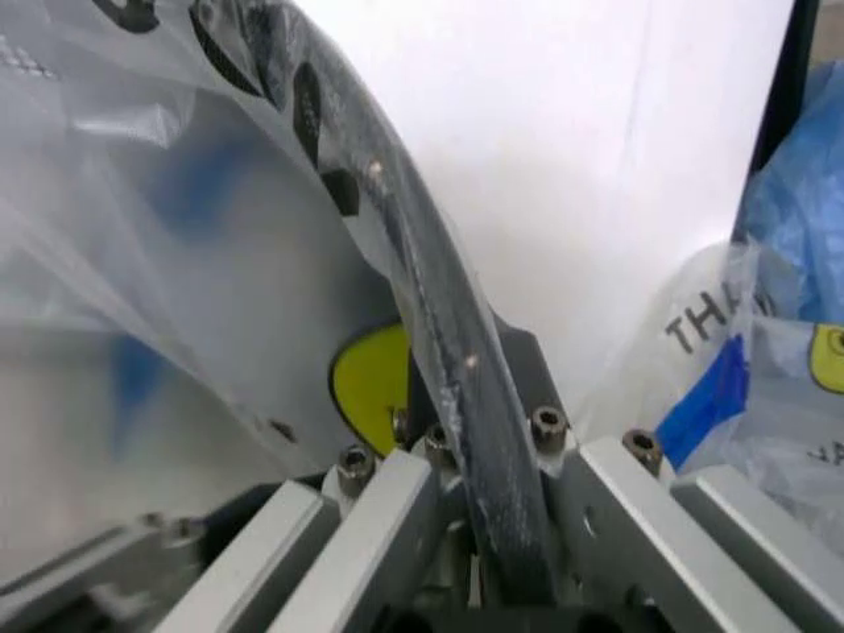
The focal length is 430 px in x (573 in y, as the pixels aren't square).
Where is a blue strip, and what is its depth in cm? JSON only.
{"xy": [716, 398], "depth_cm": 35.8}
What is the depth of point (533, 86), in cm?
33.1
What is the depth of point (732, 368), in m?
0.356
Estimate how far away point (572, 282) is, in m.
0.406
